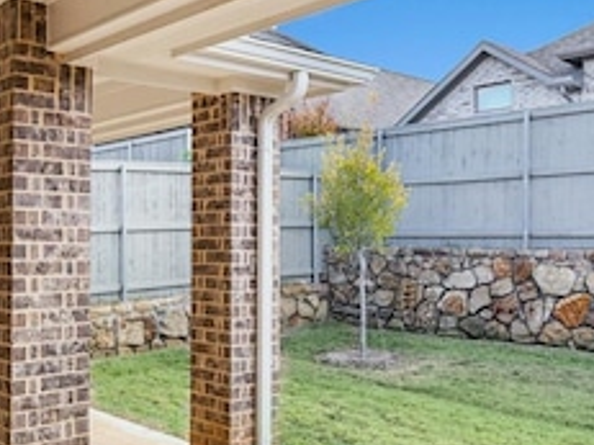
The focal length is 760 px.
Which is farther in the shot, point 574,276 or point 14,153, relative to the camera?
point 574,276

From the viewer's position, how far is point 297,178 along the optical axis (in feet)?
38.7

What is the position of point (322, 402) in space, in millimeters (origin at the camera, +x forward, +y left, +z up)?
(6398, -200, -1540)

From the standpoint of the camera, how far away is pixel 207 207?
4.52 m

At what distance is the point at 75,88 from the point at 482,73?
1413 cm

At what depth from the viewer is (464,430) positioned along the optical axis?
18.3ft

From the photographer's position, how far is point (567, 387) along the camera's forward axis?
705 cm

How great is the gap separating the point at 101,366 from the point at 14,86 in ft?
17.0

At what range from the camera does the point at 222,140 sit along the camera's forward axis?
14.6 ft

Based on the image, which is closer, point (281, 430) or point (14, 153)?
point (14, 153)

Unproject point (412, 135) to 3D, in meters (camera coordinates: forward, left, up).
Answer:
(11.12, -1.63, 1.24)

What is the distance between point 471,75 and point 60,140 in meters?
14.4

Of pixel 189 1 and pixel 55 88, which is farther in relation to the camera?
pixel 55 88

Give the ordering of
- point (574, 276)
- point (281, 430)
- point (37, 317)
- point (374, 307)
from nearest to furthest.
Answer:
point (37, 317)
point (281, 430)
point (574, 276)
point (374, 307)

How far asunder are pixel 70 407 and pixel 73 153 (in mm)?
1217

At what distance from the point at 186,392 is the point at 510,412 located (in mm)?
2798

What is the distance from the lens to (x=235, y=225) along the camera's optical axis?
4.40 metres

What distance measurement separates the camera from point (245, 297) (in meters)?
4.42

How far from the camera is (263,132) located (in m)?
4.50

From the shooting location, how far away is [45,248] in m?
3.43

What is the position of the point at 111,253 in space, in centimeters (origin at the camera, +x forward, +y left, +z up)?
(914, 230, -39)

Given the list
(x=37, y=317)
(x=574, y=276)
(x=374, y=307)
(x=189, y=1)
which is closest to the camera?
(x=189, y=1)

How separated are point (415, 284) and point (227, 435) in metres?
6.60
